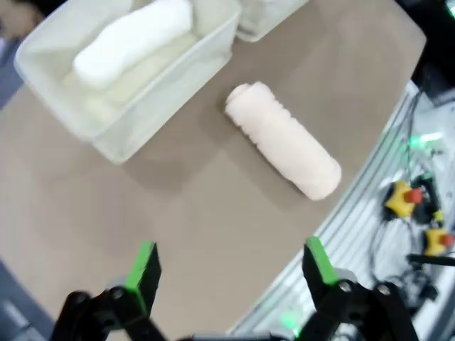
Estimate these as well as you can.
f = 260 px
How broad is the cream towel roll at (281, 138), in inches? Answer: 3 in.
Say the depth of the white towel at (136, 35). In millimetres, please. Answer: 336 mm.
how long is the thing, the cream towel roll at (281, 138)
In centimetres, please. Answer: 21 cm.
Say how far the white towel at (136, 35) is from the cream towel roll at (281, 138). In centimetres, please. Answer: 27 cm.
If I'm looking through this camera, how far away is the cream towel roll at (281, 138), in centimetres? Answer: 36 cm.
